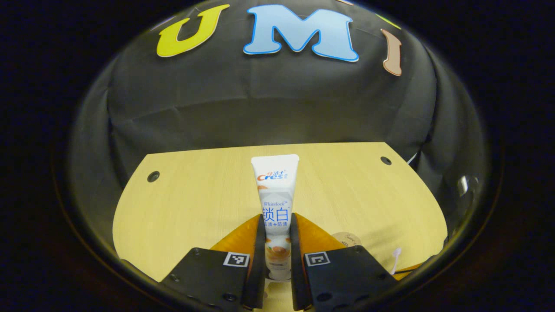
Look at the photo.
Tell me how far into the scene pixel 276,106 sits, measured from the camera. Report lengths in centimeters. 45.2
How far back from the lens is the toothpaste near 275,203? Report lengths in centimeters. 10.9
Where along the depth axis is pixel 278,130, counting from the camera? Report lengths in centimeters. 51.9
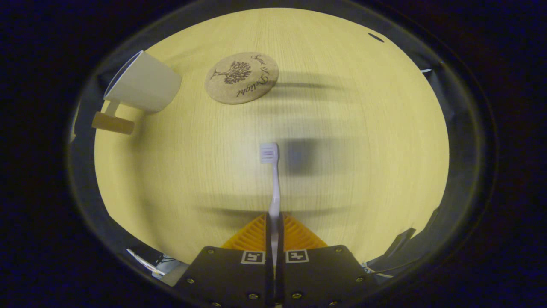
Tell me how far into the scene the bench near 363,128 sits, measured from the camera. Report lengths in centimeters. 15.8
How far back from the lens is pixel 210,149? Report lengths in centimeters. 16.8
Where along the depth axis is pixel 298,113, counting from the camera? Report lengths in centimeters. 15.7
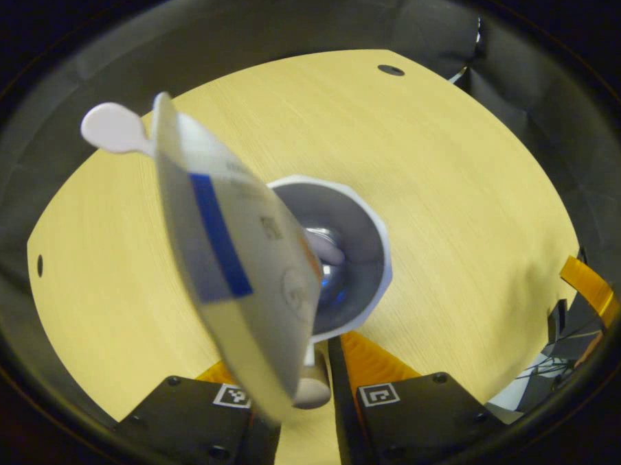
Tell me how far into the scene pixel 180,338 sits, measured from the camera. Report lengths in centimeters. 23.8
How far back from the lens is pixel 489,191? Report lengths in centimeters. 30.1
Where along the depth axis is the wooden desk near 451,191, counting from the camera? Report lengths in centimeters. 30.1
